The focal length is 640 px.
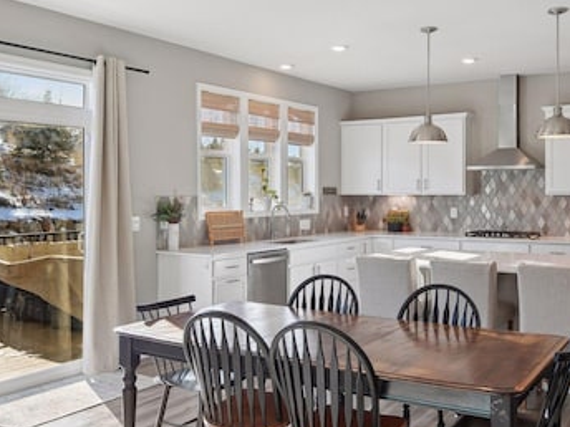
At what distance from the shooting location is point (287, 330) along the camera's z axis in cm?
240

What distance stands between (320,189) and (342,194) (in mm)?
512

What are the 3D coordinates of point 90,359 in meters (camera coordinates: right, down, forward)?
(-1.44, 1.09, 5.01)

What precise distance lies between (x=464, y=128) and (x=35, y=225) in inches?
182

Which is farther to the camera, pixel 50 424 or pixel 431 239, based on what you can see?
pixel 431 239

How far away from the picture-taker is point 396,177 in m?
7.69

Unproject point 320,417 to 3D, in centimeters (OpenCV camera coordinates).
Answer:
(14, 76, 242)

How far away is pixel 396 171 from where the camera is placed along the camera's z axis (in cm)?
768

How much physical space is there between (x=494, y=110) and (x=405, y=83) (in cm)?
112

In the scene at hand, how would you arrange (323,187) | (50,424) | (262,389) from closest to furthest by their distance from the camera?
(262,389) → (50,424) → (323,187)

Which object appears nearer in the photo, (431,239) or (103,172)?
(103,172)

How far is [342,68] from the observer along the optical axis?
6785 mm

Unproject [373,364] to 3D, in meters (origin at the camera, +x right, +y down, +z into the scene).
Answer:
(0.34, 0.58, 2.46)

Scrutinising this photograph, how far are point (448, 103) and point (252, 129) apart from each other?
2512mm

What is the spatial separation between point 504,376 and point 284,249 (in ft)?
12.8

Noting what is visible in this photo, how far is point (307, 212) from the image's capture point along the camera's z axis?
7497mm

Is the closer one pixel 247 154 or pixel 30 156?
pixel 30 156

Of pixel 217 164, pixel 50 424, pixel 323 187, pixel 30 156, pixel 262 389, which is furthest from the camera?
pixel 323 187

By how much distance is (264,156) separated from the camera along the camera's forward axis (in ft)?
22.9

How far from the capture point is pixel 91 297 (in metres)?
4.95

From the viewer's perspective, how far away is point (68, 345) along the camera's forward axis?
16.8 feet

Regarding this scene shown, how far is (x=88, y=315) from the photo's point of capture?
497 centimetres

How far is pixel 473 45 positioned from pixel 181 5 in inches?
104
